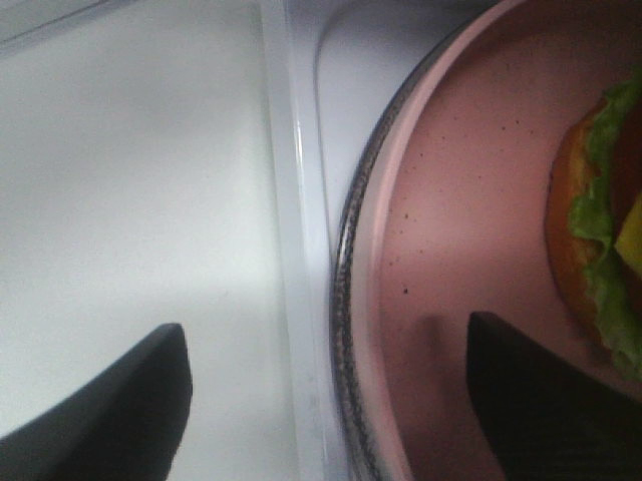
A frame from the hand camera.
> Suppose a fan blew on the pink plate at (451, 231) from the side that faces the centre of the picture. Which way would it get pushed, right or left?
Right.
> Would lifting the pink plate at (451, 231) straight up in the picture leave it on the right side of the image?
Yes.
